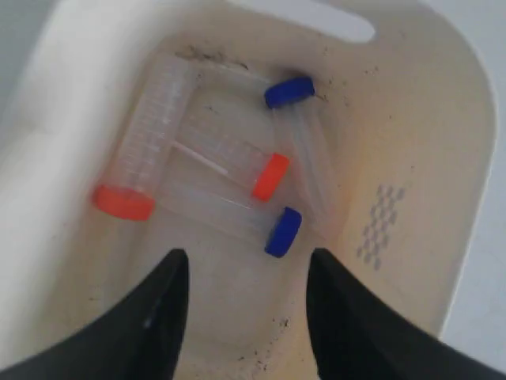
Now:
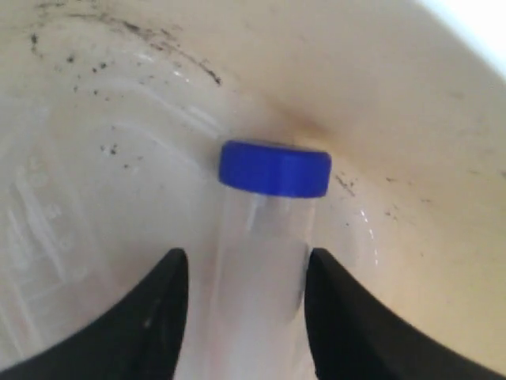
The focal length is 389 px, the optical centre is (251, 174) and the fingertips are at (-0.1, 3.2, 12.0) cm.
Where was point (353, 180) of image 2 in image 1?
[325, 93]
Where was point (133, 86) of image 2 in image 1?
[212, 80]
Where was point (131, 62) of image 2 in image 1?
[209, 71]
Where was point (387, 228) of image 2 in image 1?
[349, 112]
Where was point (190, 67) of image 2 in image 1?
[232, 66]
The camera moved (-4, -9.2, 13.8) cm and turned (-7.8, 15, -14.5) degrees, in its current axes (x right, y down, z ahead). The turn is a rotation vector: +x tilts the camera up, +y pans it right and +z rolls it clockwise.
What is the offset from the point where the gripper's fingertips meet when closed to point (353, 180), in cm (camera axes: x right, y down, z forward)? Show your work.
Match in image 1: (325, 93)
Lens distortion: small
With the camera's turn undone = (325, 93) rotated by (7.8, -15, 14.5) degrees = (249, 47)
Shift in y = 47 - 180 = -133 px
Pixels from centre = 47 - 174 = -127 px
Depth = (focal length * move down - pixels from centre * move ahead) / shift = (389 * (-9.2) - (-127) * 13.8) / (-133) = (-3578.8 - (-1752.6)) / (-133) = -1826.2 / (-133) = 13.7 cm
Right of the camera = (x - centre x) * depth / focal length = (353 - 251) * 13.7 / 389 = 3.6 cm
Down from the camera = (y - centre y) * depth / focal length = (180 - 174) * 13.7 / 389 = 0.2 cm
Offset = (right, down, depth) - fingertips = (3.6, 0.2, 13.7) - (-0.1, 3.2, 12.0) = (3.7, -3.0, 1.7) cm
Would the fingertips close on that exact spot? no
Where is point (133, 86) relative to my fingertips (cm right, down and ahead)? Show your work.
Match in image 1: (212, 80)
Lens distortion: small
With the camera's turn undone = (212, 80) rotated by (7.8, -15, 14.5) degrees = (136, -7)
Shift in y = -7 - 86 = -93 px
Pixels from centre = -7 - 174 = -181 px
Depth = (focal length * move down - pixels from centre * move ahead) / shift = (389 * (-9.2) - (-181) * 13.8) / (-93) = (-3578.8 - (-2497.8)) / (-93) = -1081 / (-93) = 11.6 cm
Right of the camera = (x - centre x) * depth / focal length = (133 - 251) * 11.6 / 389 = -3.5 cm
Down from the camera = (y - centre y) * depth / focal length = (86 - 174) * 11.6 / 389 = -2.6 cm
Offset = (right, down, depth) - fingertips = (-3.5, -2.6, 11.6) - (-0.1, 3.2, 12.0) = (-3.4, -5.8, -0.4) cm
Would the fingertips close on that exact spot? no
